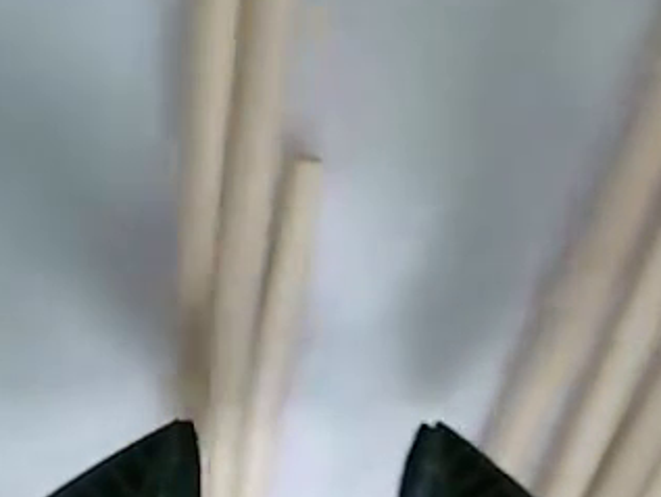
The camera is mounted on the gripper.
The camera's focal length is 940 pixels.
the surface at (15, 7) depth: 11.7 cm.
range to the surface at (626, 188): 13.4 cm.
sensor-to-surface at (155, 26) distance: 12.0 cm.
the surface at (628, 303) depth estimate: 14.0 cm.
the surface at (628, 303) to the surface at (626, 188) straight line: 1.7 cm.
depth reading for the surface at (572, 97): 13.0 cm.
